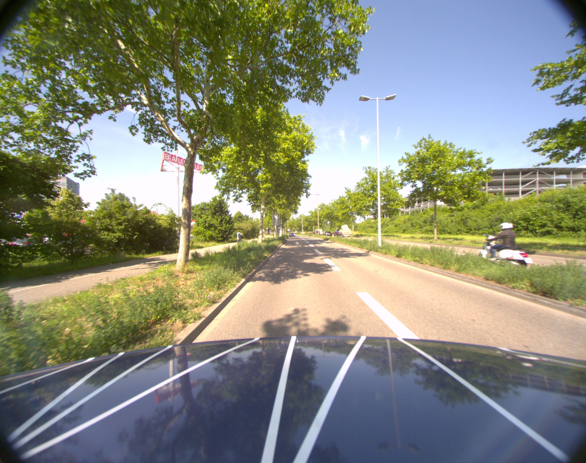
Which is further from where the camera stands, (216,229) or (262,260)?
(216,229)

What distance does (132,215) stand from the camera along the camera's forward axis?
1284 cm

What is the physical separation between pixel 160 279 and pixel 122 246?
9.47 meters

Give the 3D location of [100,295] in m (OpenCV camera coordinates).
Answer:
(-5.01, 1.59, 5.33)

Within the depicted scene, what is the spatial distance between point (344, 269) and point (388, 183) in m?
30.7

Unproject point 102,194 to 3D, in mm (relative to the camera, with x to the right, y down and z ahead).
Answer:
(-13013, -2658, 14008)

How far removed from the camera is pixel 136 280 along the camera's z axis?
23.0ft

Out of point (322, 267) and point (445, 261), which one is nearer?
point (445, 261)

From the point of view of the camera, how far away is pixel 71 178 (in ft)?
23.4

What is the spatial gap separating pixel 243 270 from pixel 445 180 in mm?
19927

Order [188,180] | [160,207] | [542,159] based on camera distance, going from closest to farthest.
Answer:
[188,180] → [542,159] → [160,207]

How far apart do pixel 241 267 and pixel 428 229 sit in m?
40.9

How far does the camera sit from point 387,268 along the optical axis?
8.64 metres

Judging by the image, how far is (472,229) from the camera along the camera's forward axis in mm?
29139

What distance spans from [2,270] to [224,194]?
1485 cm

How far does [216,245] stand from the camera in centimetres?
2410

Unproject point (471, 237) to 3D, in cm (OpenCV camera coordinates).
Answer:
(2263, 45, 2630)

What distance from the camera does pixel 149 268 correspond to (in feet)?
31.4

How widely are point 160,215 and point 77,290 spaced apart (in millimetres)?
12588

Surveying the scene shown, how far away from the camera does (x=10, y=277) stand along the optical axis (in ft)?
22.7

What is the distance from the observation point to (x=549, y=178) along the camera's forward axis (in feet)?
231

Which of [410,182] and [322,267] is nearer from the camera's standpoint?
[322,267]

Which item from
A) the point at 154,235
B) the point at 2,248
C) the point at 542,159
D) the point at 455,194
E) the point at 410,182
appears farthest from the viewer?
the point at 410,182
